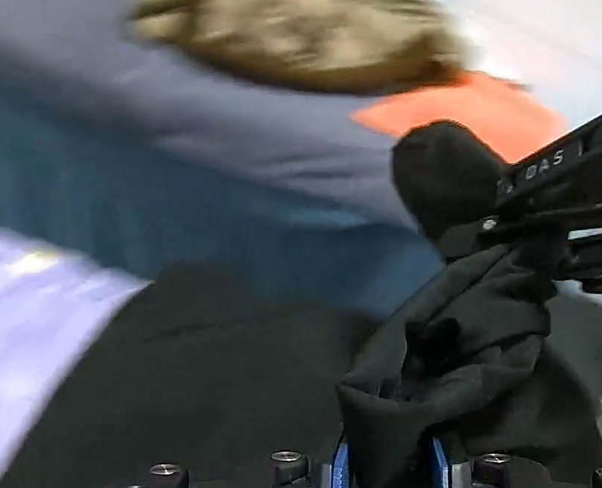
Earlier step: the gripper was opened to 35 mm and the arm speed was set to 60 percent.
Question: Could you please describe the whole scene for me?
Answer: Several pieces of fabric lie close together, in black, lavender, dark blue, greyish, orange and brown. Black gripper parts reach in from the right, next to a bunched-up part of the black fabric. Much of the background is blurred.

Question: What distance separates the orange cloth @ <468, 108> from the camera? A rough figure will do. Tell me briefly.
Answer: Close to 78 cm.

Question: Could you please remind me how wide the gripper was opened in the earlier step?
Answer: It was opened to 35 mm.

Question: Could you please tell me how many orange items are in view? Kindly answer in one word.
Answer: One

Question: Distance of the spot @ <104, 93> relative to the orange cloth @ <468, 108>? A rough figure will do. Tell me briefly.
Answer: It's about 57 cm.

Question: From the surface at <202, 18>, how far is the brown garment @ <305, 12>? A rough figure will do. Tell me briefly.
Answer: Roughly 18 cm in a straight line.

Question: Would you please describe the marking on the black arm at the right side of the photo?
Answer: It has pale capital letters on it, of which "DAS" can be read.

